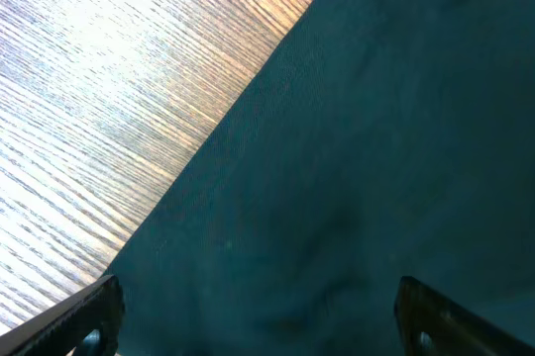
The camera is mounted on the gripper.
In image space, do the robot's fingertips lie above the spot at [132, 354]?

Yes.

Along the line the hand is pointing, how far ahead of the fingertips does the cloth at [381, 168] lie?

Around 94 mm.

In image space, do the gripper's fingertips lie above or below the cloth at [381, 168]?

Below.

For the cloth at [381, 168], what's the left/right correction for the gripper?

68 mm to the right.

